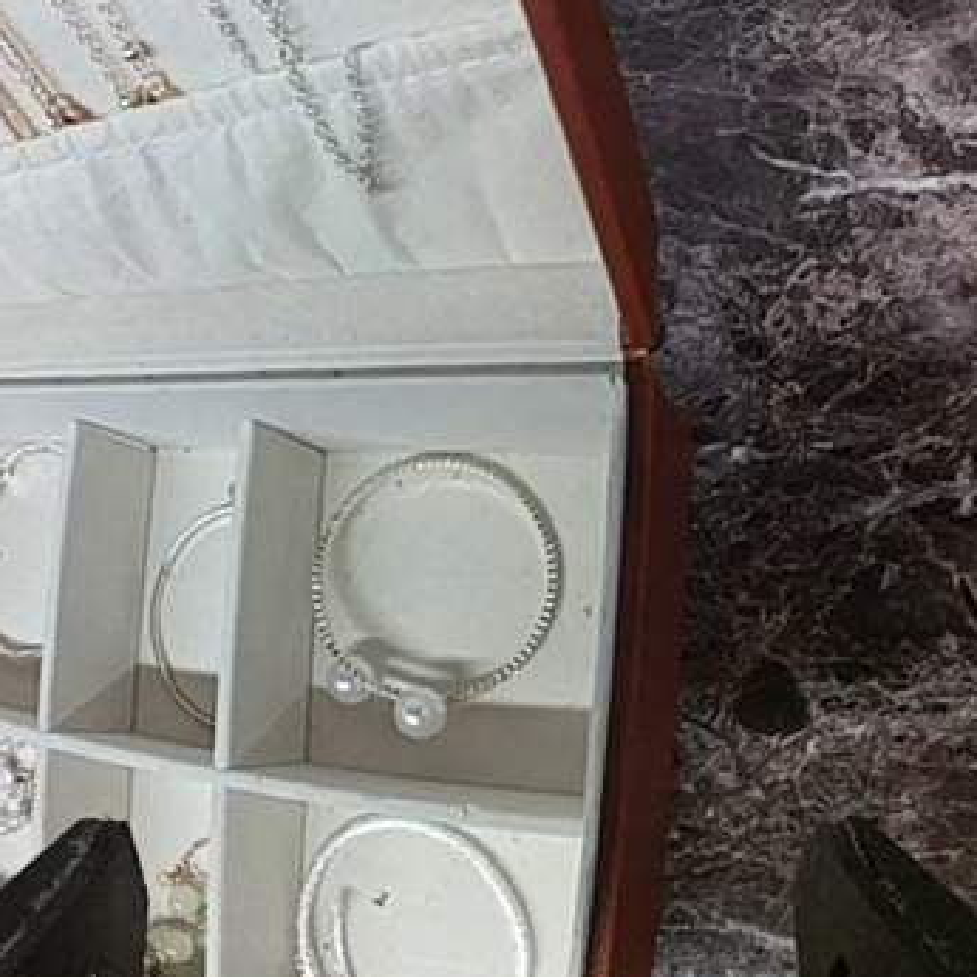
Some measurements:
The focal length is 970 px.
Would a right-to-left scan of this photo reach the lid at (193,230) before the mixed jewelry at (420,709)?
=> No
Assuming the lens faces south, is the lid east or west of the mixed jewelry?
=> East
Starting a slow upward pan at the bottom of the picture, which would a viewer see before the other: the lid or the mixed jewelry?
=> The mixed jewelry
